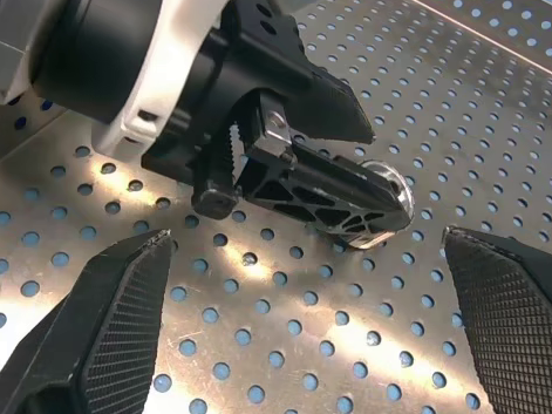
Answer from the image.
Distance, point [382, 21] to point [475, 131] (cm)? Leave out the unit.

11.0

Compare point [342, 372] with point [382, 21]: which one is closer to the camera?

point [342, 372]

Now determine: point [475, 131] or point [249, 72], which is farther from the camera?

point [475, 131]

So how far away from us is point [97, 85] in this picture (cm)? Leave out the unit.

12.0

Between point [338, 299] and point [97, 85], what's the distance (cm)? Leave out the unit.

13.9

